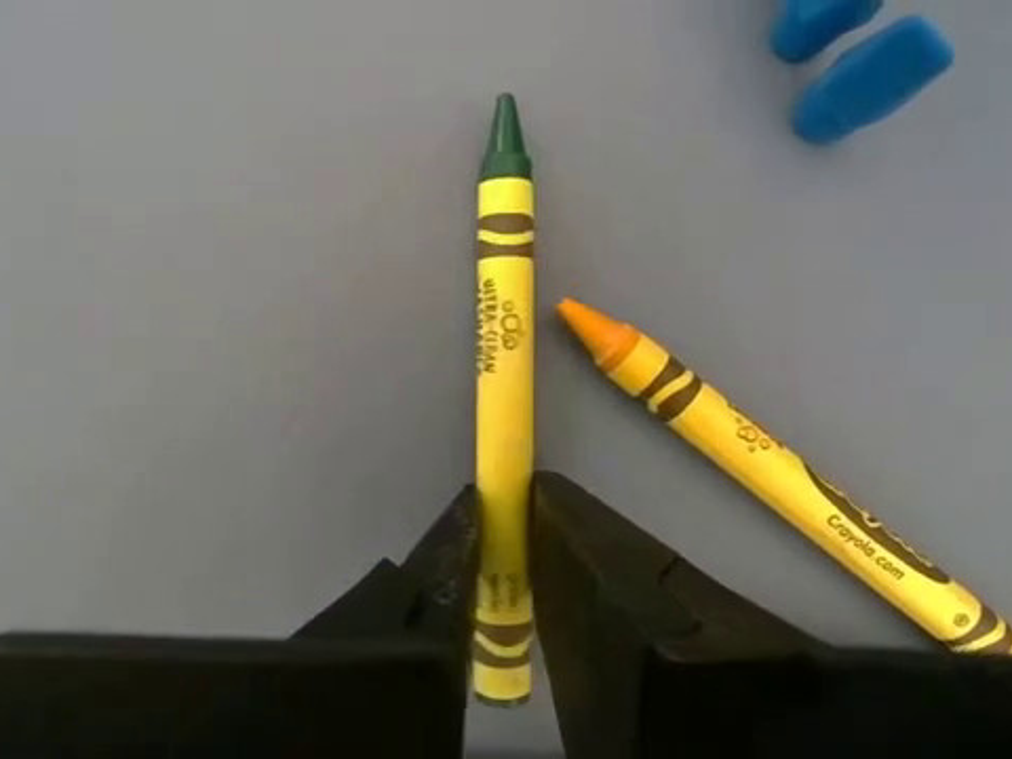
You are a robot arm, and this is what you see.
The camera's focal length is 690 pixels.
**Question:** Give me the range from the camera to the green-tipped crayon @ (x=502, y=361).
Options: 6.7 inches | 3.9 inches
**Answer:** 3.9 inches

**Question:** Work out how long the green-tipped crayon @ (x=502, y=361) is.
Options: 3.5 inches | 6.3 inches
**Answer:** 3.5 inches

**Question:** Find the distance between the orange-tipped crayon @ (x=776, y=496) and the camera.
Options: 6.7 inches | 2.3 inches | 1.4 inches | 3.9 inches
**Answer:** 3.9 inches

